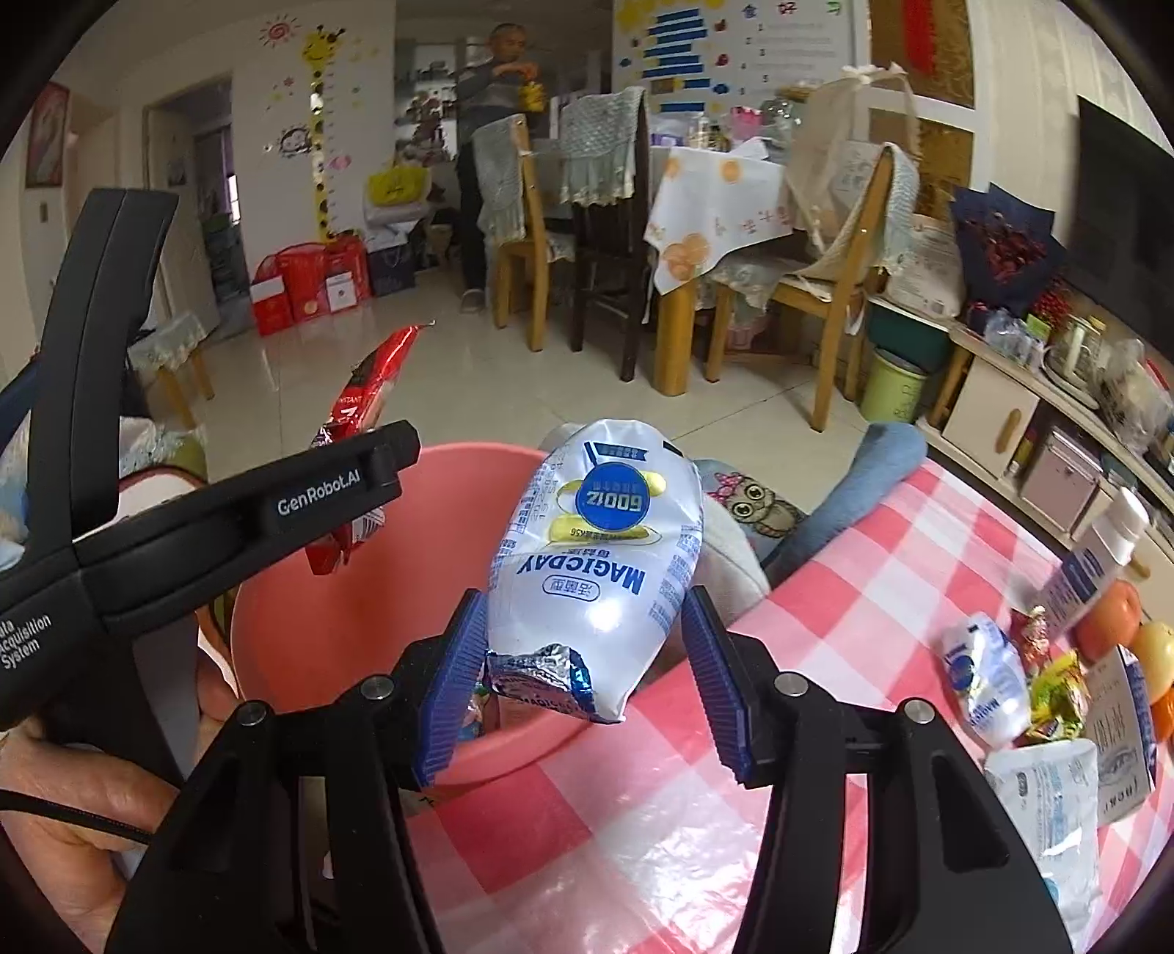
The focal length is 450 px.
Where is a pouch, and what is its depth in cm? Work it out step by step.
Location: (598, 557)
Endpoints: (505, 532), (681, 602)
Apparent span = √((681 − 505)² + (602 − 532)²) = 189 px
Actual span ≈ 5.2 cm
Distance from the camera = focal length × actual span / apparent span = 450 × 5.2 / 189 = 12.4 cm
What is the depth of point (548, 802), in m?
0.169
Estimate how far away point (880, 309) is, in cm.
116.7
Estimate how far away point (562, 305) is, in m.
2.005
